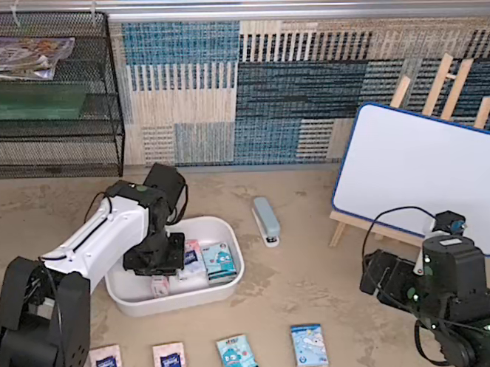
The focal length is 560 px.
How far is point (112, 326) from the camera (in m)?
1.00
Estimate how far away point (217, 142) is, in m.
1.22
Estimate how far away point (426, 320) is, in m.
0.69
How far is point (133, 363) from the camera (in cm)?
94.3
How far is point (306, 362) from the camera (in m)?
0.92
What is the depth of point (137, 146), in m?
1.22
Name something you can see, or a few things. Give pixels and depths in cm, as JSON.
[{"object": "teal cartoon tissue pack", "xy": [239, 362], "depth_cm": 91.6}, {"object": "black wire shelf rack", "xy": [91, 146], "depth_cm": 121.4}, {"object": "green white tissue pack", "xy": [217, 259], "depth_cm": 104.3}]
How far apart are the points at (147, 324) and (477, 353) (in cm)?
56.0
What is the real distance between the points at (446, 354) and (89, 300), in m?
0.40
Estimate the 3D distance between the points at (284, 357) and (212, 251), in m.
0.24
